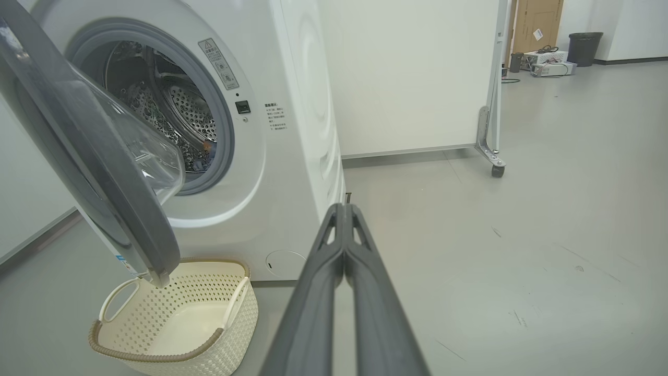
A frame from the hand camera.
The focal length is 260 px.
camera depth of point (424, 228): 0.760m
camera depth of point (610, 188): 0.782m
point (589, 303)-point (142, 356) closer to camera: Point (142, 356)
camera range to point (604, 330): 0.450m
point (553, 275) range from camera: 0.566m
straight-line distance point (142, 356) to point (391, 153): 0.970m
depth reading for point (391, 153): 1.082m
